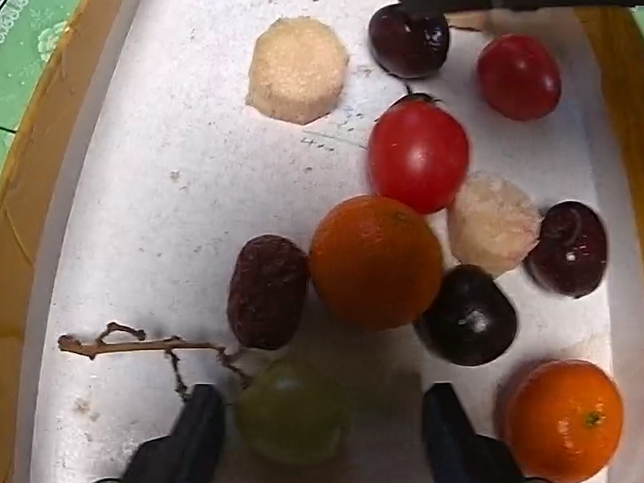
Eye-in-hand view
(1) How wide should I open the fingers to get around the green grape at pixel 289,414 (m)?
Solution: roughly 0.026 metres
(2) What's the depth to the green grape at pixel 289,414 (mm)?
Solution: roughly 113 millimetres
